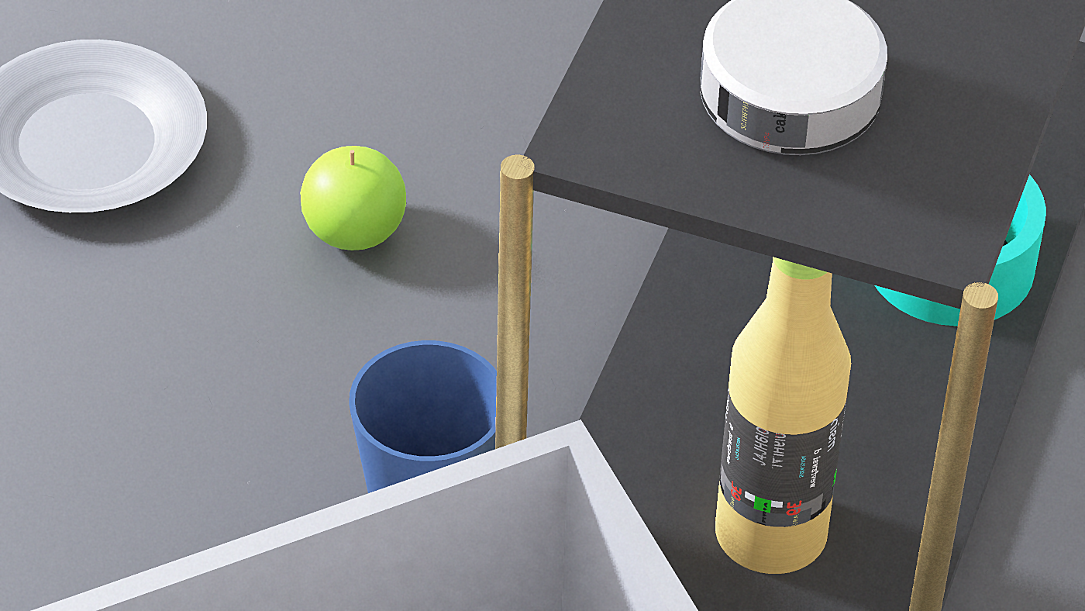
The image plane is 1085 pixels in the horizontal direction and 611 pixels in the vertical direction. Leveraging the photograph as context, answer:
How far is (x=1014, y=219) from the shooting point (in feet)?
6.36

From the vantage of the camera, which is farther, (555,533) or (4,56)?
(4,56)

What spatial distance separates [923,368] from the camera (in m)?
1.89

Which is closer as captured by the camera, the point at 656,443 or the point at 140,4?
the point at 656,443

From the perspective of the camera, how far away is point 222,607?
161.4cm

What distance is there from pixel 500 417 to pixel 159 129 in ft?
1.36

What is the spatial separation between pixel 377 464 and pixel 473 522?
4.12 inches

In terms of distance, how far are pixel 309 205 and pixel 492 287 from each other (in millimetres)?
114

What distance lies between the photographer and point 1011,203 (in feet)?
5.09

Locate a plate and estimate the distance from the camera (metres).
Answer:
(95, 125), 2.014 metres

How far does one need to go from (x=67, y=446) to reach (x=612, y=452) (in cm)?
29.7

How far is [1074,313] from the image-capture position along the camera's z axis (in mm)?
1937

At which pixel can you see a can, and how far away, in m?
(793,73), 1.556 m

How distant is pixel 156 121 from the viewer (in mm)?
2015

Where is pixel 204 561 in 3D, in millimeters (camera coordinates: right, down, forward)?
(-158, 120, 1593)

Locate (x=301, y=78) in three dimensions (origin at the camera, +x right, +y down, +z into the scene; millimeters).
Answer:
(-145, -136, 2050)

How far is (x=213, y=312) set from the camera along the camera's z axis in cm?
192.3

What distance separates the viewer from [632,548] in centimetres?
160.4

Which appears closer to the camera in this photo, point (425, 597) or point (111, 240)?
point (425, 597)
